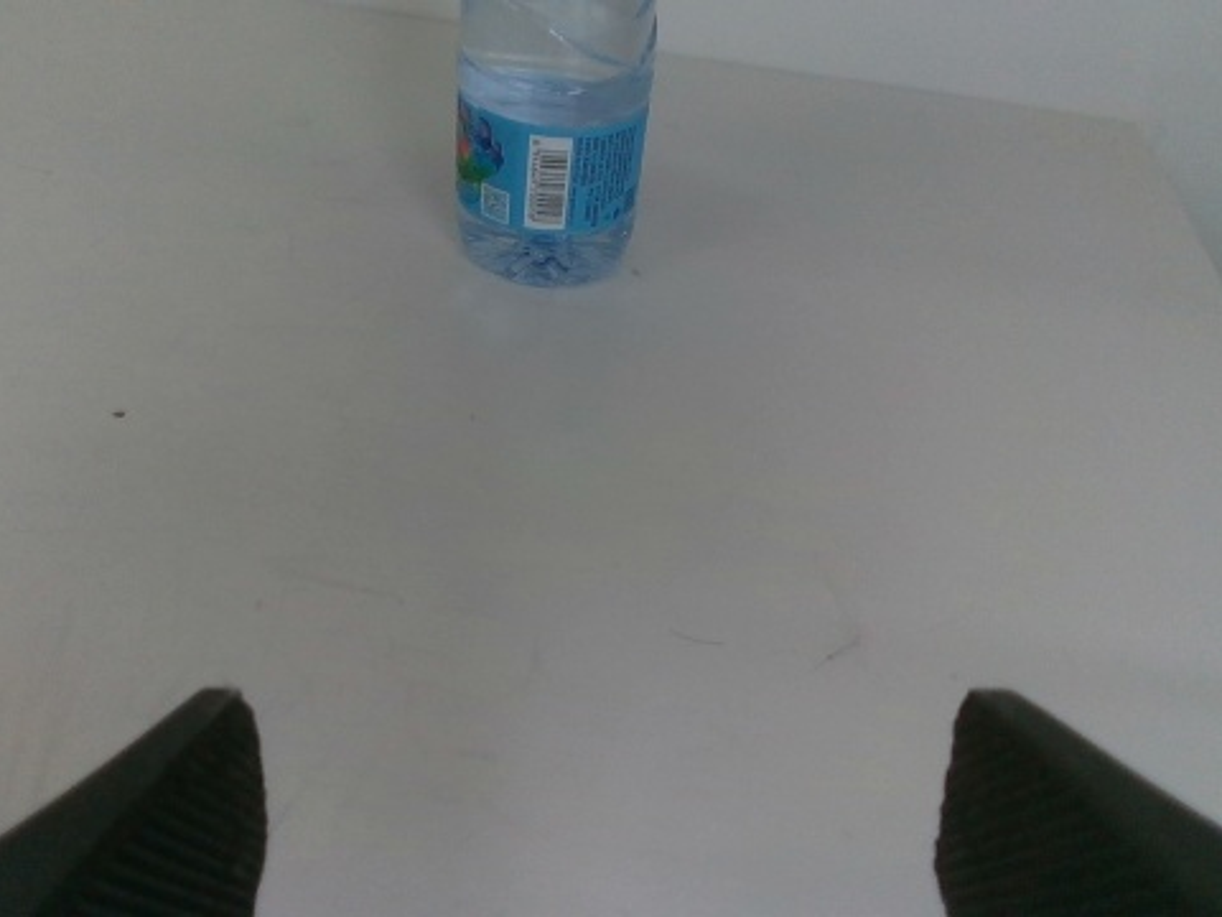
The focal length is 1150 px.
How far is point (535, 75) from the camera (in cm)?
36.1
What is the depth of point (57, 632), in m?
0.273
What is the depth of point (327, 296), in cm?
38.7
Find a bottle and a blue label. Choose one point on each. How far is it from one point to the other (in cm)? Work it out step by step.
Bottle: at (553, 52), depth ≈ 35.9 cm
Blue label: at (546, 177), depth ≈ 37.1 cm
Difference across the image ≈ 3.6 cm
Depth difference = 37.1 - 35.9 = 1.2 cm
Straight-line distance = sqrt(difference across the image^2 + depth difference^2) = sqrt(3.6^2 + 1.2^2) = 3.8 cm
